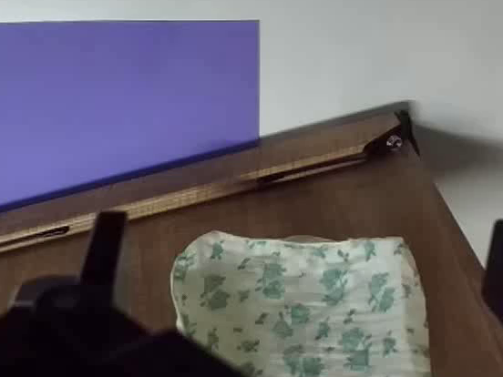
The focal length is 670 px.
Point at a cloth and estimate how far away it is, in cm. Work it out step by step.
Position in the image: (301, 297)
Edges: (174, 308), (426, 315)
Size in pixels = sqrt((426 - 174)^2 + (315 - 308)^2) = 252 px
Actual size: about 15.0 cm
Depth = focal length * actual size / size in pixels = 670 * 15.0 / 252 = 39.9 cm
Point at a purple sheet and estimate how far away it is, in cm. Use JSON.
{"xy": [100, 106], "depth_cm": 54.0}
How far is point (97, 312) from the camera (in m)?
0.113
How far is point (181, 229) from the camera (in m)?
0.509
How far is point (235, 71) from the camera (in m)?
0.530
